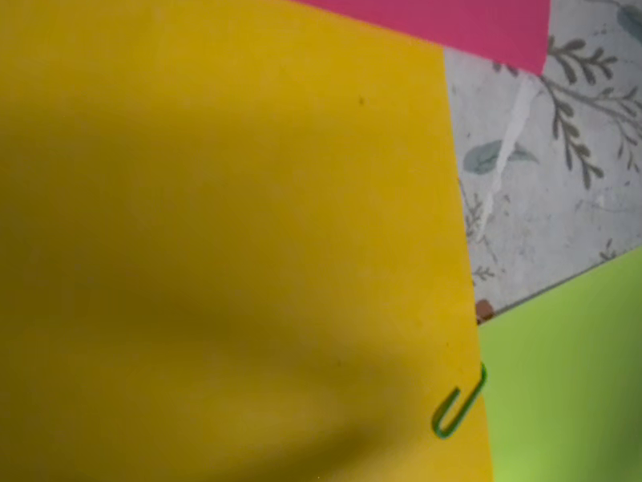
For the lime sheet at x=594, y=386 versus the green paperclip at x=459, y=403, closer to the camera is the green paperclip.
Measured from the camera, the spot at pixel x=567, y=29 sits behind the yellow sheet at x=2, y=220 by 5cm.
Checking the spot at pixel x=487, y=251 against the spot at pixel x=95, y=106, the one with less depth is the spot at pixel x=95, y=106.
